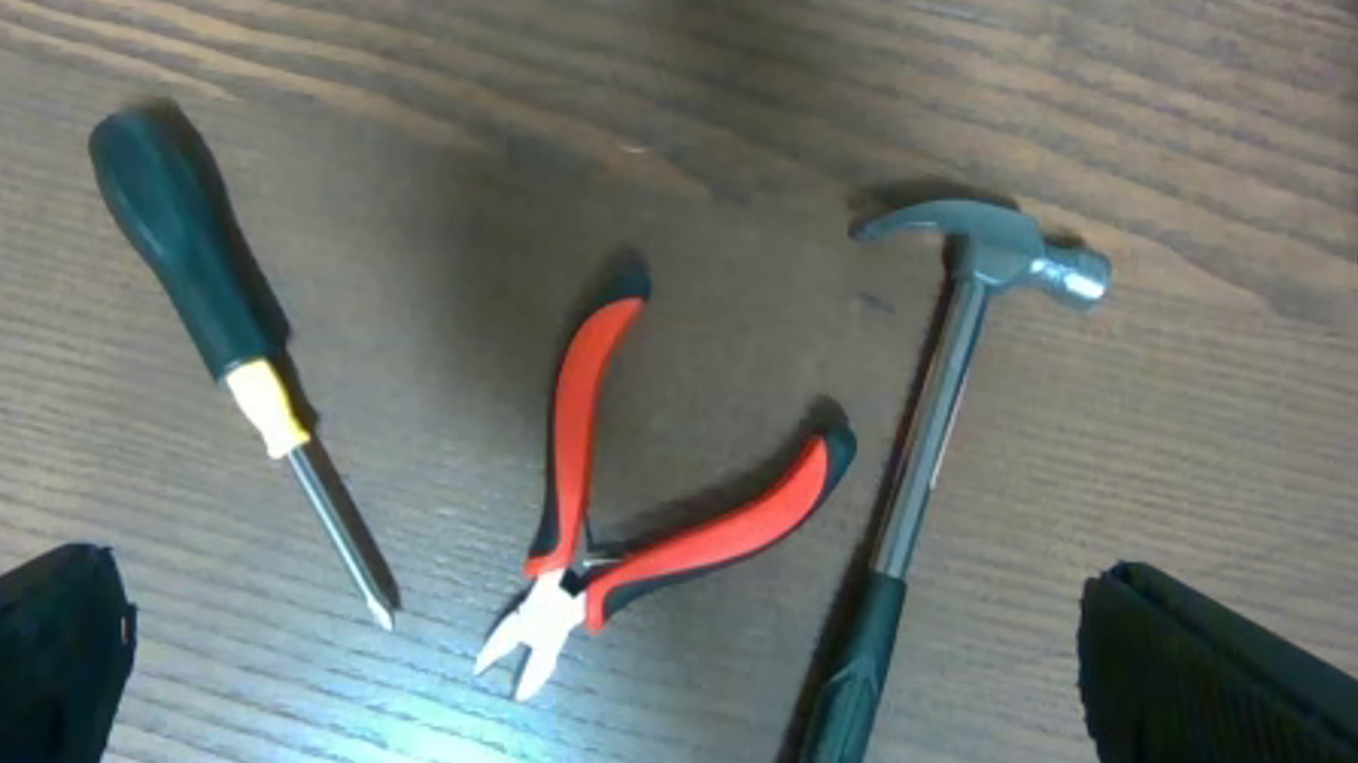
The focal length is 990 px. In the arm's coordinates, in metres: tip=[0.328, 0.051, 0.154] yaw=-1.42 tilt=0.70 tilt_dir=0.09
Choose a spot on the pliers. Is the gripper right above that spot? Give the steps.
Pliers: pixel (581, 594)
Where the gripper would land: (572, 543)
Error right in the picture ≈ 0.003 m
Error up in the picture ≈ -0.013 m
Picture right, in the arm's axes = (cos(yaw), sin(yaw)) = (cos(-1.42), sin(-1.42)) = (0.150, -0.989)
Picture up, in the arm's axes = (-sin(yaw), cos(yaw)) = (0.989, 0.150)
Move = error right × picture right + error up × picture up = 0.003 × (0.150, -0.989) + (-0.013) × (0.989, 0.150) = (-0.012, -0.005) m
Goal = tip + move = (0.328, 0.051) + (-0.012, -0.005) = (0.316, 0.046) m
Distance to move = √((-0.012)² + (-0.005)²) = 0.013 m
Lined up (within 0.02 m)? 0.013 < 0.02, so yes
